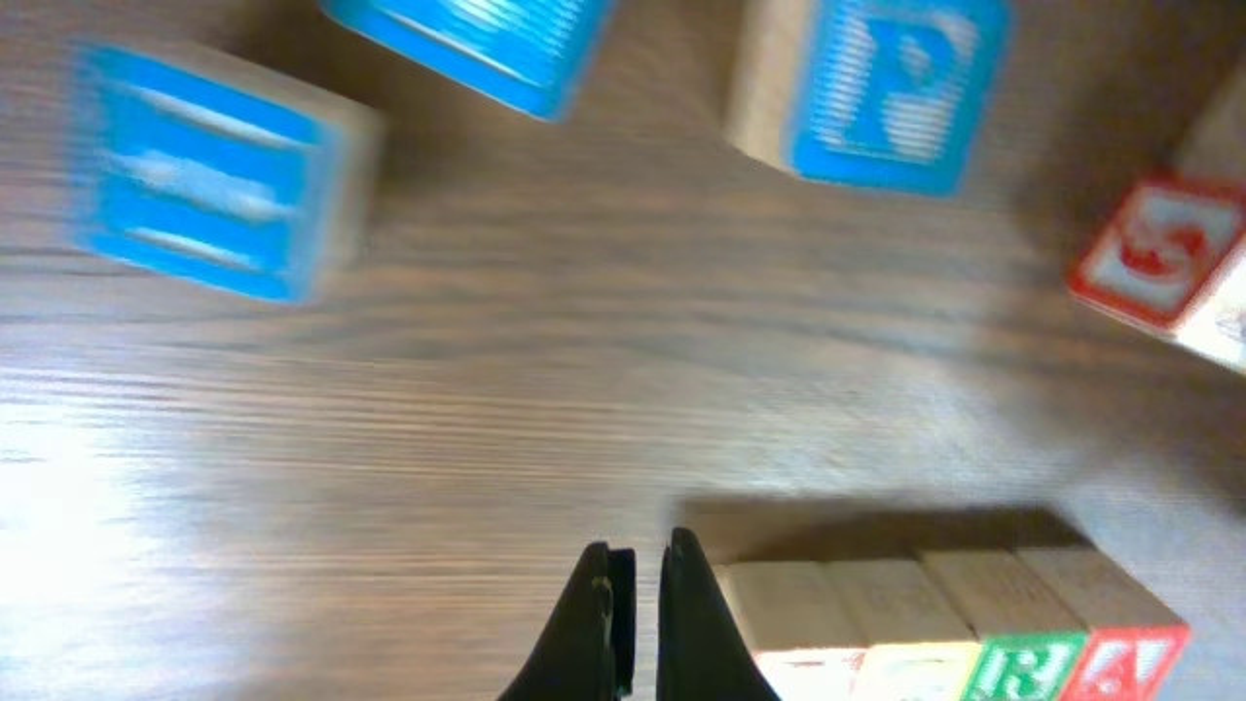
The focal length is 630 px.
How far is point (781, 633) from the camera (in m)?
0.156
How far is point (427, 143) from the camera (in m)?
0.122
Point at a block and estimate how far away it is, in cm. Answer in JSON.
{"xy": [863, 71], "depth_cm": 9.7}
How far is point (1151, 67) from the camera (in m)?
0.133
